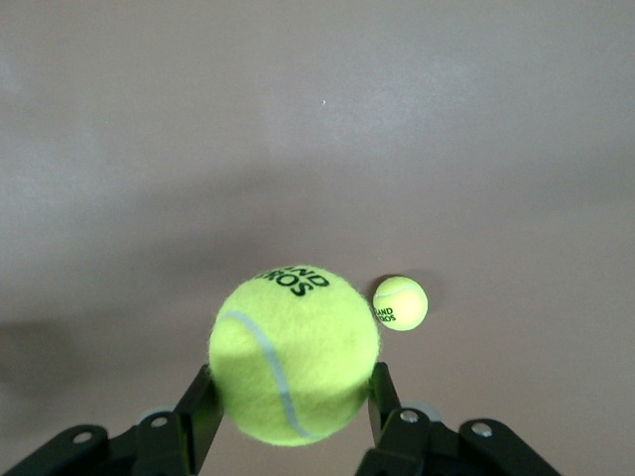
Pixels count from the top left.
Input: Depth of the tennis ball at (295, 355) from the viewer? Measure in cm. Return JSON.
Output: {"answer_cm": 12.9}
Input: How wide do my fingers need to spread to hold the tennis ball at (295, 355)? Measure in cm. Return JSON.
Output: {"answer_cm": 6.4}
